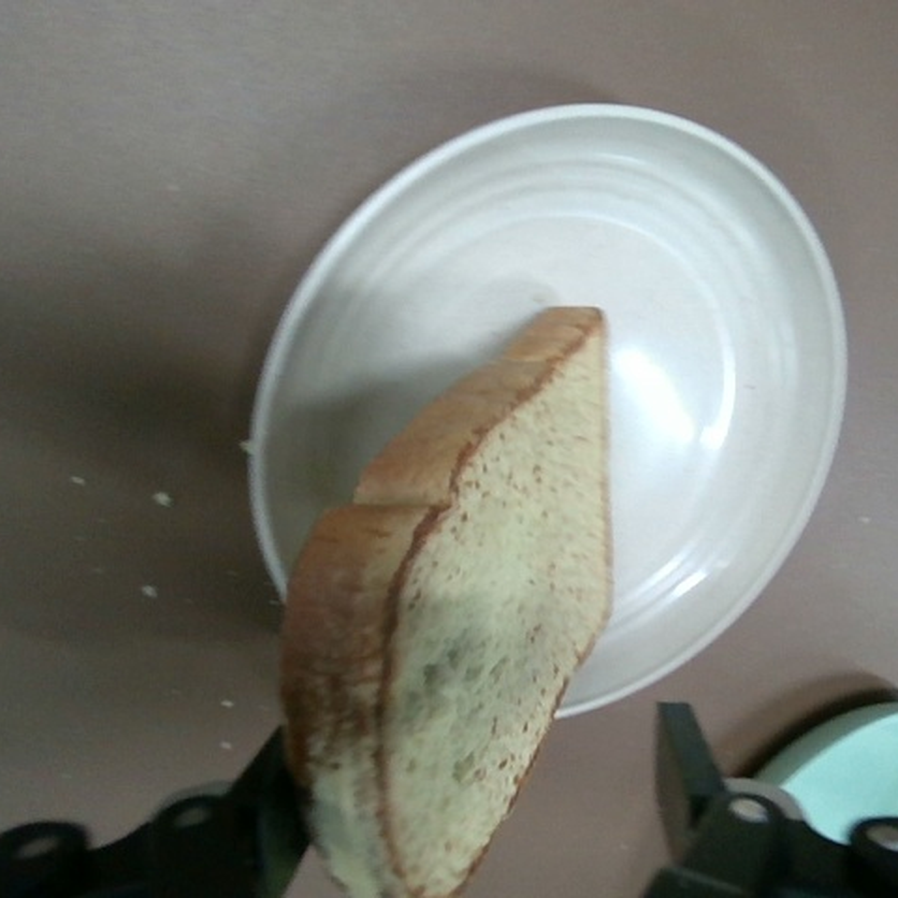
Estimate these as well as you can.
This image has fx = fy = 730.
<question>sideways and vertical correction to aim the gripper at the slice at column 461, row 620?</question>
<answer>0.4 cm to the left and 3.4 cm up, then it's aligned.</answer>
<question>Which way should I jog the tool to line it up with the plate at column 758, row 302, left or right?</question>
<answer>Looks like right.</answer>
<question>How far does the arm still need to advance before the fingertips are even with the plate at column 758, row 302?</question>
<answer>9.1 cm ahead.</answer>
<question>For the gripper to line up with the plate at column 758, row 302, what vertical move in the gripper's frame is needed?</question>
<answer>Offset is 10.7 cm up.</answer>
